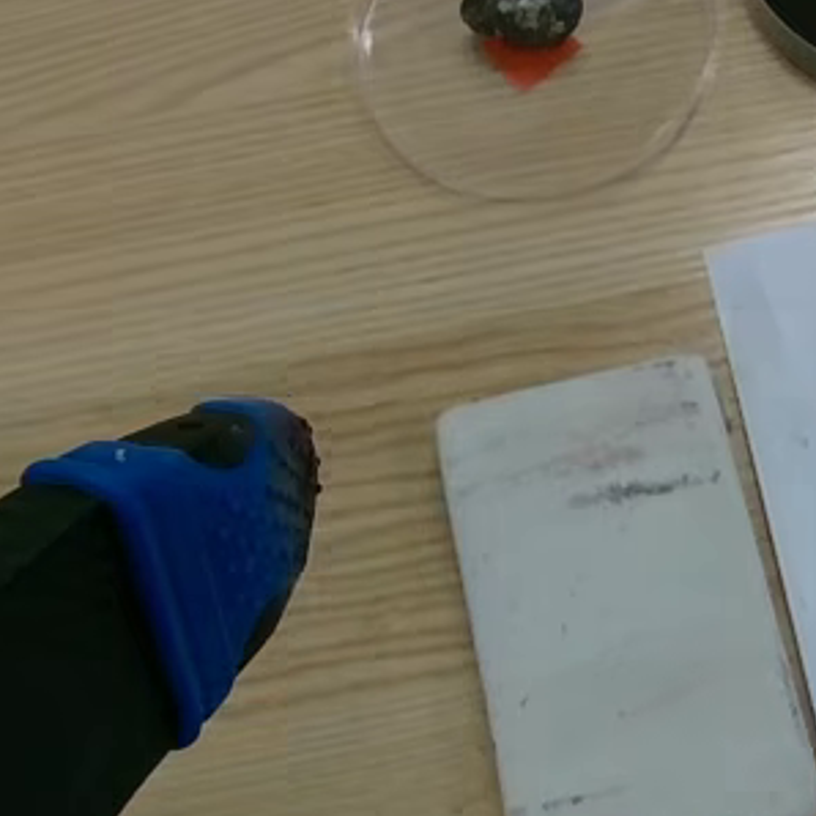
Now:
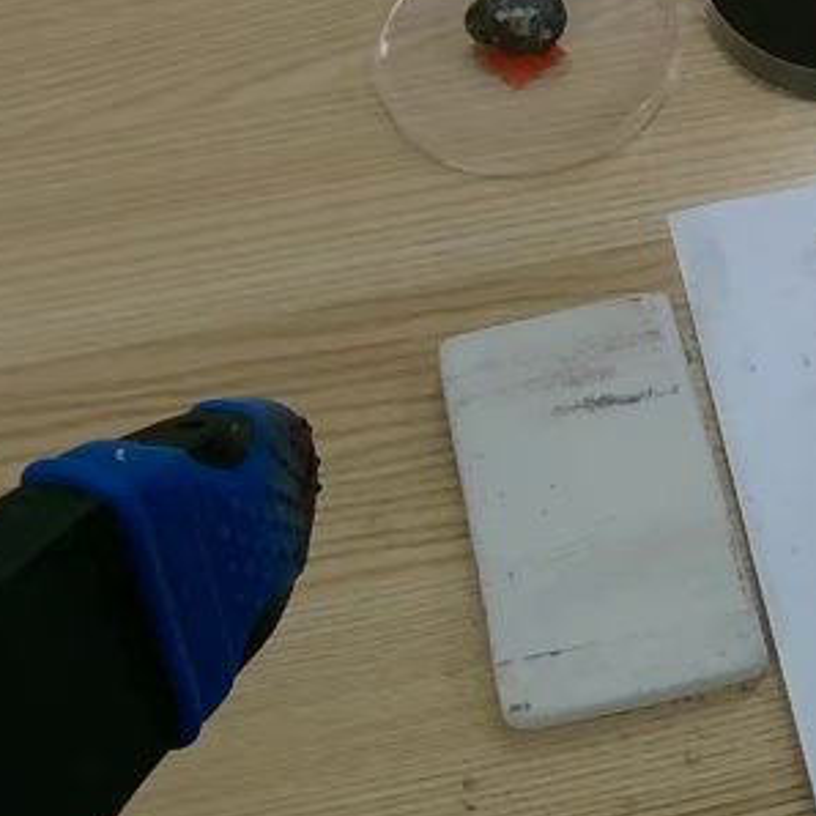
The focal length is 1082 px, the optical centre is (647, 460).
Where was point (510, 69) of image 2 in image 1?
[516, 67]
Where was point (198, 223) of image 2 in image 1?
[155, 257]
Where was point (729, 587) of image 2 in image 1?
[780, 720]
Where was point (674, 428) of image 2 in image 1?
[714, 525]
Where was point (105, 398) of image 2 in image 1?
hidden
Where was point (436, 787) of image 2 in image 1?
out of view
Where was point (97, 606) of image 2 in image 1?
on the gripper
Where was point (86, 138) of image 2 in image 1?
[23, 151]
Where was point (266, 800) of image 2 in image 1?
out of view
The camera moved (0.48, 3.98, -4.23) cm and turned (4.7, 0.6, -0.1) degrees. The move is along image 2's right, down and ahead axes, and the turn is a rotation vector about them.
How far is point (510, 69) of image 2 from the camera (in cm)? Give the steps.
Match in image 1: (516, 67)
Lens distortion: small
Without the rotation = (516, 67) rotated by (-4.7, -0.6, 0.1) degrees = (509, 164)
Shift in y = 164 - 69 = 95 px
Pixels from centre = 164 - 460 = -296 px
Depth = (focal length * move down - pixels from centre * move ahead) / shift = (1082 * 3.98 - (-296) * (-4.23)) / 95 = (4306.36 - 1252.08) / 95 = 3054.28 / 95 = 32.2 cm
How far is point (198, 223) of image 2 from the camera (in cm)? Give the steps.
Match in image 1: (155, 257)
Lens distortion: small
Without the rotation = (155, 257) rotated by (-4.7, -0.6, 0.1) degrees = (148, 346)
Shift in y = 346 - 223 = 123 px
Pixels from centre = 346 - 460 = -114 px
Depth = (focal length * move down - pixels from centre * move ahead) / shift = (1082 * 3.98 - (-114) * (-4.23)) / 123 = (4306.36 - 482.22) / 123 = 3824.14 / 123 = 31.1 cm
